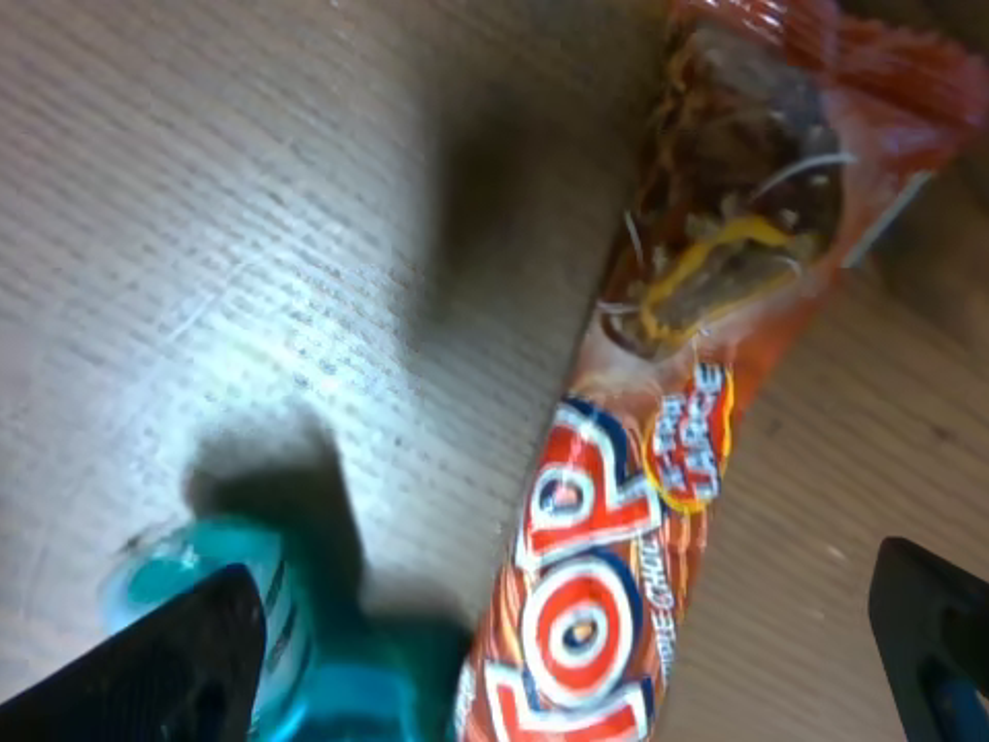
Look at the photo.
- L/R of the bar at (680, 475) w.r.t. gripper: Right
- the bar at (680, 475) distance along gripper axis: 4 cm
